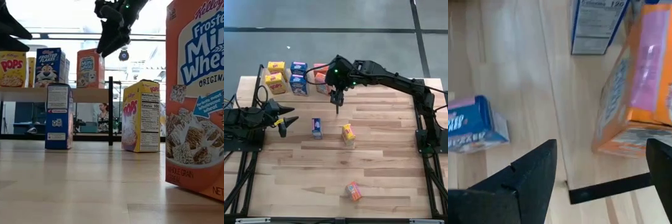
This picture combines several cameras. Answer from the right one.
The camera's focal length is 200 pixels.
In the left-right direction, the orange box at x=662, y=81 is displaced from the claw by 2.5 centimetres right.
